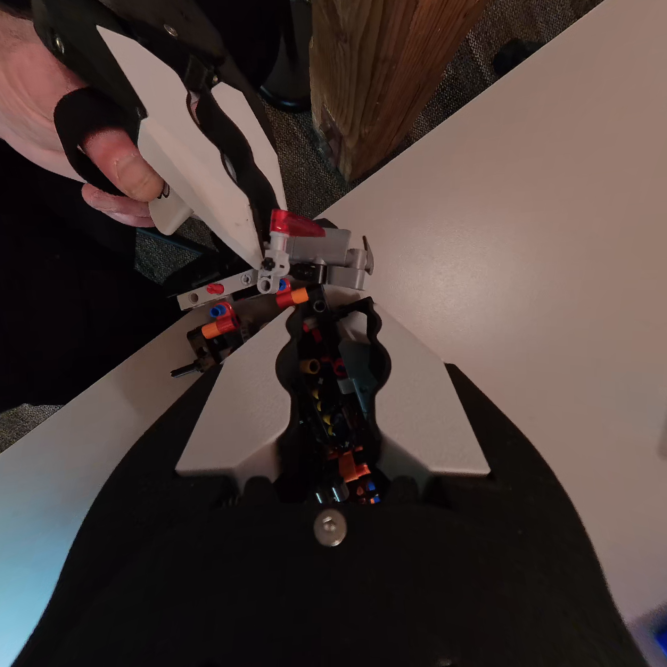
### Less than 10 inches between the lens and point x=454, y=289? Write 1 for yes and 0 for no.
1

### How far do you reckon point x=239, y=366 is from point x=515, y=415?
about 7.4 inches

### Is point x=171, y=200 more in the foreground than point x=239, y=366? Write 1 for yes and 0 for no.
0

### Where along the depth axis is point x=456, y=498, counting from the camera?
about 2.3 inches

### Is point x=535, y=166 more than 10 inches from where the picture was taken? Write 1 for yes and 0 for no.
0

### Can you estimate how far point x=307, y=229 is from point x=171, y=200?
about 2.8 inches

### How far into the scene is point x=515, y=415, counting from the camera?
about 7.4 inches

